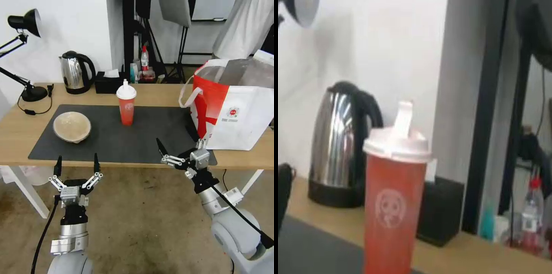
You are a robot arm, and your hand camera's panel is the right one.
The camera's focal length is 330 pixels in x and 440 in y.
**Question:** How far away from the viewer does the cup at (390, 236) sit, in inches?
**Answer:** approximately 16 in

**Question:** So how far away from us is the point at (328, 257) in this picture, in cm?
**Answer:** approximately 57 cm

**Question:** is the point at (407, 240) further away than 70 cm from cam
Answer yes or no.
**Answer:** no

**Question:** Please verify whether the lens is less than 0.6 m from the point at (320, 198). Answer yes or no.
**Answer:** no

